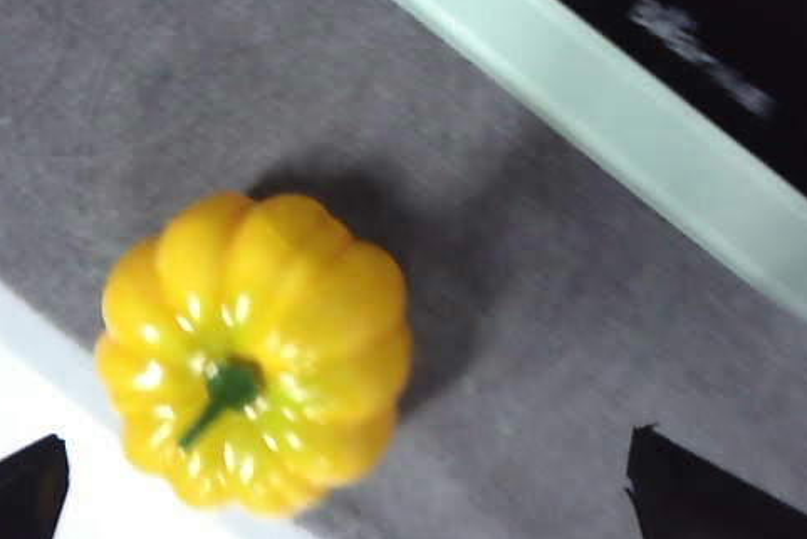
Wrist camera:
Operator: From where this photo was taken, how far away is the pumpkin near (x=252, y=350)? No need to be exact. Answer in a sentence.
Robot: The range from the camera to the pumpkin near (x=252, y=350) is 18 cm.
Operator: Right or left: which way to slide the gripper toward the pumpkin near (x=252, y=350)? Answer in a sentence.
Robot: To line up with the pumpkin near (x=252, y=350), the gripper must shift left.
